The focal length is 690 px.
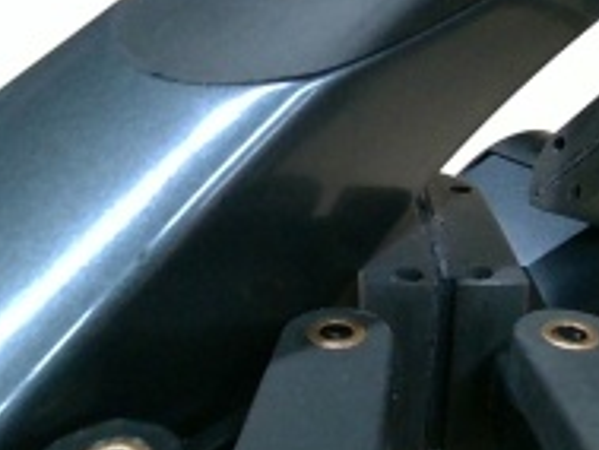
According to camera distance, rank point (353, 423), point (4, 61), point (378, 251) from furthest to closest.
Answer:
point (4, 61), point (378, 251), point (353, 423)

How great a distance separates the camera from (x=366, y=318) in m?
0.077

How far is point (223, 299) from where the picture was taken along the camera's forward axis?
0.234ft

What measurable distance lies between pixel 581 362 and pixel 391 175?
29mm

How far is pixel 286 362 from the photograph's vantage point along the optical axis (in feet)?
0.232

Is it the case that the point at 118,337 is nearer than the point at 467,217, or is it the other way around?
the point at 118,337

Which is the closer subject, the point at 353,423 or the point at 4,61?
the point at 353,423

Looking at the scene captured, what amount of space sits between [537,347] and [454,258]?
17 millimetres

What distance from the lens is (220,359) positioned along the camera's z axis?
2.98 inches

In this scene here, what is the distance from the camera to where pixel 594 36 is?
0.208 metres

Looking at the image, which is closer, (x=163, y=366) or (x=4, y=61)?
(x=163, y=366)

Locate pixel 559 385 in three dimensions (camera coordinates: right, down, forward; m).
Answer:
(0.025, 0.016, 0.064)

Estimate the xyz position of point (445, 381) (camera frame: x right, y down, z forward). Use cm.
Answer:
(1.8, 1.9, 8.3)

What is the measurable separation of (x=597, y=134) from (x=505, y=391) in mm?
59

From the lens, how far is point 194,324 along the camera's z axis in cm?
7.5

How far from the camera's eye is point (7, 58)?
0.828 feet

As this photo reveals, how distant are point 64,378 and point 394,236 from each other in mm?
44

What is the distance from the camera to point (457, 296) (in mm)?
79

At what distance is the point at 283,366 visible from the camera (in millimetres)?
70

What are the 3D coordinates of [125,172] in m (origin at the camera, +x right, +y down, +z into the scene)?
(-0.018, -0.006, 0.075)

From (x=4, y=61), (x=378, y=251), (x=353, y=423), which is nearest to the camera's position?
(x=353, y=423)

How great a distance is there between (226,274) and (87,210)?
0.016m
